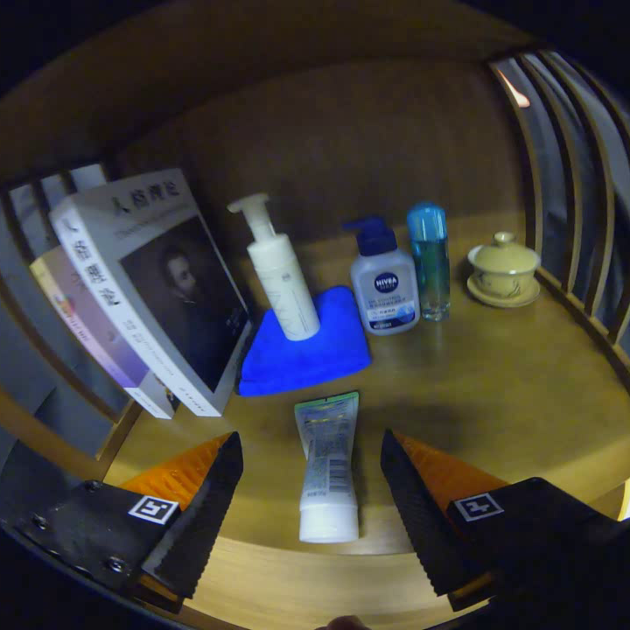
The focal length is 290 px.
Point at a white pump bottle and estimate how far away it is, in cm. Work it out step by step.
Position in the image: (280, 271)
Edges: (256, 276), (297, 258)
Span in the image = √((297 - 256)² + (276 - 258)²) = 45 px
True span ≈ 4.2 cm
Depth = focal length · true span / span in the image = 290 · 4.2 / 45 = 27.1 cm
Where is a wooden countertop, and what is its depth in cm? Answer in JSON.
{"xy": [501, 394], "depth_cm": 19.6}
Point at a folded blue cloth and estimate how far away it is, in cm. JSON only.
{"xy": [309, 350], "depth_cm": 28.0}
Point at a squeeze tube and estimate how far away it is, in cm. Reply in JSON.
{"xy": [327, 465], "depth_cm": 16.7}
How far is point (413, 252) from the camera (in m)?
0.249
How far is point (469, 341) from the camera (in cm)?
25.6
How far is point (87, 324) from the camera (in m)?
0.197
